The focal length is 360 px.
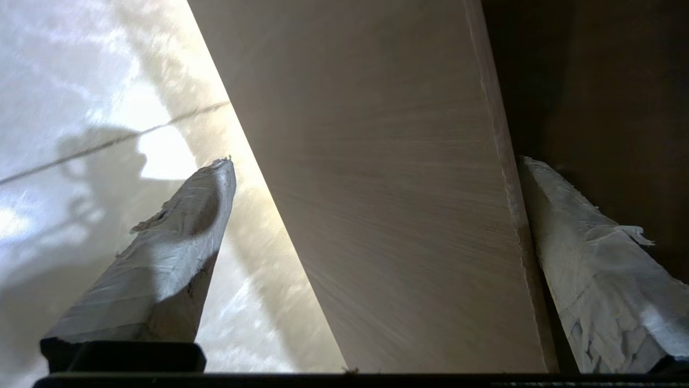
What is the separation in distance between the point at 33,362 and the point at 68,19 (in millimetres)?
344

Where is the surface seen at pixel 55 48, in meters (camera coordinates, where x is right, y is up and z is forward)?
(-0.260, 0.131, 0.313)

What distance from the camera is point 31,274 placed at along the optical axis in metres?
0.338

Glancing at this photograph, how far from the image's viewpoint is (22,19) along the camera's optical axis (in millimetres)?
301

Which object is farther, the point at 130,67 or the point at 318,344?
the point at 318,344

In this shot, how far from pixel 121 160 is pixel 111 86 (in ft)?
0.234

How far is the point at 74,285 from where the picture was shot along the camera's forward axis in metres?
0.353

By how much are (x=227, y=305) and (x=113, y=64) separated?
0.281 metres

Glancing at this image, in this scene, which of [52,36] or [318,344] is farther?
[318,344]

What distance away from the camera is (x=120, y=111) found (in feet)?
1.114

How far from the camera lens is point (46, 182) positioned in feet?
1.077

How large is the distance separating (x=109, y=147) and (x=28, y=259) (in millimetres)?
131

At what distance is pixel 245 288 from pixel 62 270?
0.182m

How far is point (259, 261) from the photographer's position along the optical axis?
0.421 meters

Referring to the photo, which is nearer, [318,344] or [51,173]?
[51,173]

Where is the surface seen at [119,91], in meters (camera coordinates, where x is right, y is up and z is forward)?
(-0.217, 0.099, 0.336)

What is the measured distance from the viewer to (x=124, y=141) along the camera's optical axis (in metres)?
0.345

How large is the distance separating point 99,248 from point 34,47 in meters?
0.192

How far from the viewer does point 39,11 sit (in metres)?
0.304

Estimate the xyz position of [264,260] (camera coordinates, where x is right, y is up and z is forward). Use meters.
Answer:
(-0.096, -0.080, 0.424)

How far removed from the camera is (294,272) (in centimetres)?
44.6
